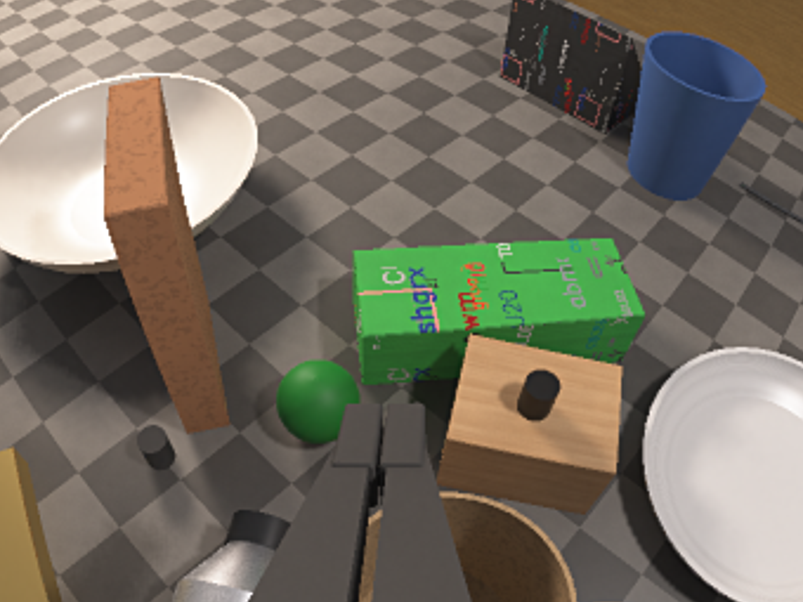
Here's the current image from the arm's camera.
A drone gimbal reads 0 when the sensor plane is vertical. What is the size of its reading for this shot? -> 51°
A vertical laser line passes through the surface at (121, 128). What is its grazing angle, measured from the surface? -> 90°
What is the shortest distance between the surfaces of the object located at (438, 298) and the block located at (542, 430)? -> 0.5 centimetres
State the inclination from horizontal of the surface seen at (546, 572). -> 88°
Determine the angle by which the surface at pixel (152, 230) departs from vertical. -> 0°
